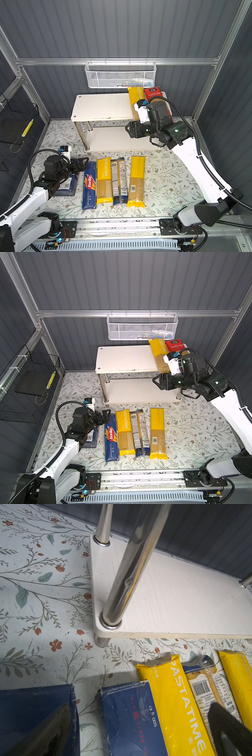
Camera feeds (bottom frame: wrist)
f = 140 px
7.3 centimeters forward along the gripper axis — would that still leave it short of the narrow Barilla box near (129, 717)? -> no
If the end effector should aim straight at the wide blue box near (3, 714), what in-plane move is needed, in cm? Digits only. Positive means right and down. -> -10.1, 1.2
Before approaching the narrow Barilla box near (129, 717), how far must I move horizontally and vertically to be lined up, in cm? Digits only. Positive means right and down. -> -1.0, 7.6
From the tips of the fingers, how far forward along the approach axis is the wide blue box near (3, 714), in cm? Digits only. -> 0.8
